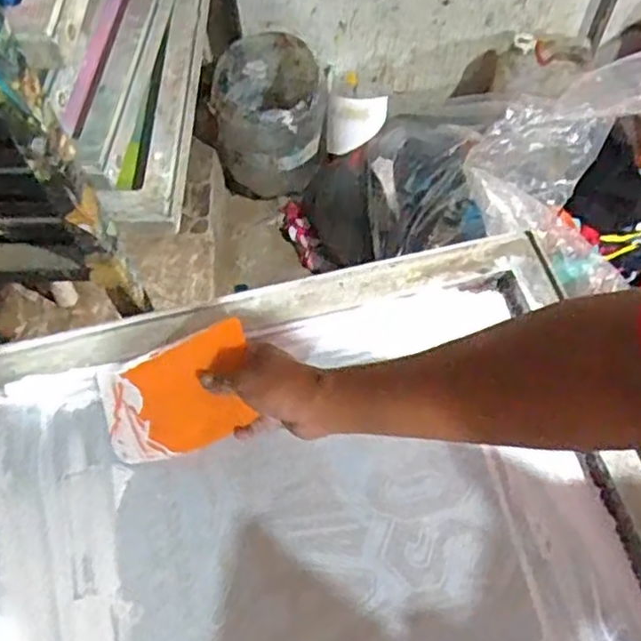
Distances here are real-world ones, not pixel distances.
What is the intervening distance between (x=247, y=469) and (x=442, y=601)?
0.622ft

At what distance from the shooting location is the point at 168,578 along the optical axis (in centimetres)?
56.3

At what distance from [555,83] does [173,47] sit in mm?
972

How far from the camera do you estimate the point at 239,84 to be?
4.899ft

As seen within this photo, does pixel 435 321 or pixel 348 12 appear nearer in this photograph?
pixel 435 321

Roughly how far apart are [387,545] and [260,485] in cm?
11.6

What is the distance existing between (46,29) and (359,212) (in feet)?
2.783

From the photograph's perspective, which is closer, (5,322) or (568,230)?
(568,230)

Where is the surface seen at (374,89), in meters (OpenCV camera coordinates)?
(0.125, -0.533, 1.582)

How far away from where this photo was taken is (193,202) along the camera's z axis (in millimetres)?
1406

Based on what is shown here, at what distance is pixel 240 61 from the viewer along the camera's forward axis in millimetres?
1457

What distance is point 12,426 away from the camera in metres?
0.606

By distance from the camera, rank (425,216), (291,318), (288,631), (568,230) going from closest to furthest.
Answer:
(288,631)
(291,318)
(568,230)
(425,216)

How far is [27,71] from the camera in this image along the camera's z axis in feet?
1.530

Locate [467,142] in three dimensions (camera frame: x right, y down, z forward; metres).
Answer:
(0.280, -0.341, 1.327)

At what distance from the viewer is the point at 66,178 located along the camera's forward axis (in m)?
0.541

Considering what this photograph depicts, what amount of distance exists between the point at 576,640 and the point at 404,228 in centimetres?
78.7

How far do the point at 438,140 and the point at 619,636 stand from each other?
3.264 feet

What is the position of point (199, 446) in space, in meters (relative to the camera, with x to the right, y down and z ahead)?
(-0.104, 0.108, 0.594)

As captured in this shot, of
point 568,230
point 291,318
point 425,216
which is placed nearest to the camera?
point 291,318

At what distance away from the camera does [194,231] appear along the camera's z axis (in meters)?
1.397

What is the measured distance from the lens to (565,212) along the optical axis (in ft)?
3.755
